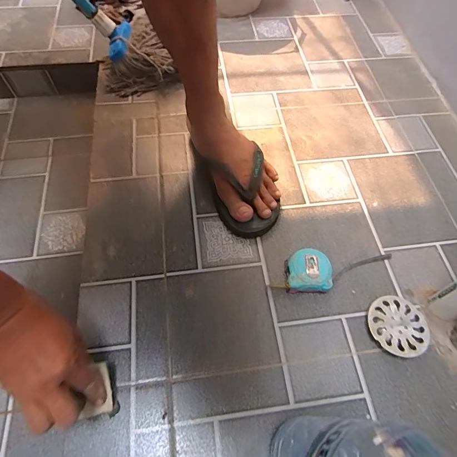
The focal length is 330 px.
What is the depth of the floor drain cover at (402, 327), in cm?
47.5
